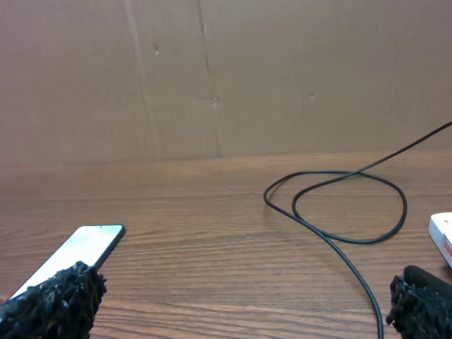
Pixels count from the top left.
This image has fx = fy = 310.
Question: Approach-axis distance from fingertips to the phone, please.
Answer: 25.0 cm

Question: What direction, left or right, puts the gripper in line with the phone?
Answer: left

